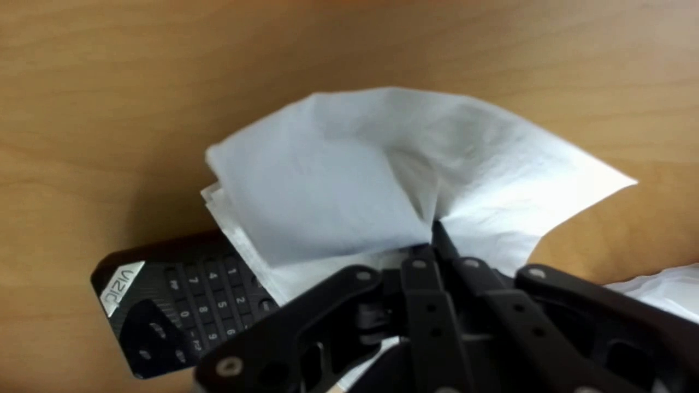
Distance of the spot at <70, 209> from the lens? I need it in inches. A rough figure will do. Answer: 6in
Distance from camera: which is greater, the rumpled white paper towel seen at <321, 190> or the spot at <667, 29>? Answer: The spot at <667, 29>
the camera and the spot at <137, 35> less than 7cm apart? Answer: No
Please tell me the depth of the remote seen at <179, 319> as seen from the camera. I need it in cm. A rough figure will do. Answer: 17cm
